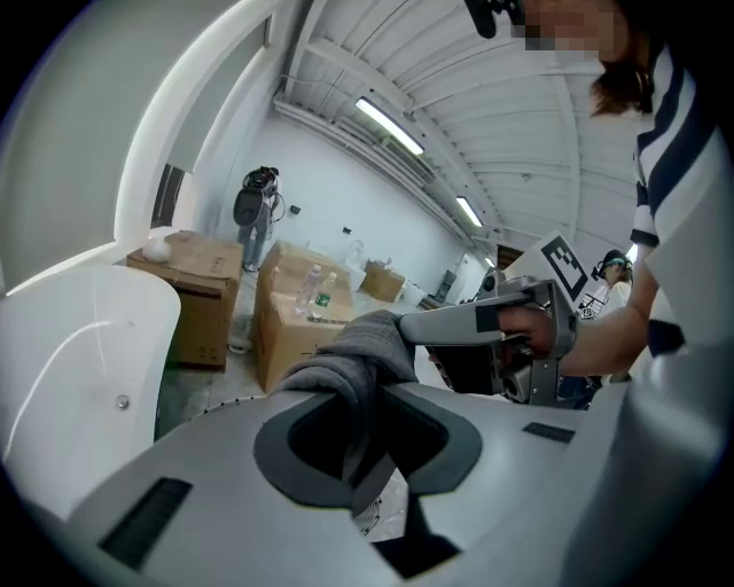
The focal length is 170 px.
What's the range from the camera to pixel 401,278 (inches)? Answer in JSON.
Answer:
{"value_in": 143.5}
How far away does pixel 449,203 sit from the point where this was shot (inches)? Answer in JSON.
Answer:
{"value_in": 147.3}
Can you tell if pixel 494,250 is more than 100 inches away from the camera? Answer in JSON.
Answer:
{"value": true}
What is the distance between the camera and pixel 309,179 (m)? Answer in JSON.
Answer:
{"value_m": 2.747}
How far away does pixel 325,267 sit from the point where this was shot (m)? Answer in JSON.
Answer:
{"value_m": 1.133}
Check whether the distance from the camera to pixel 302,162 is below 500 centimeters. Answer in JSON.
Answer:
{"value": true}
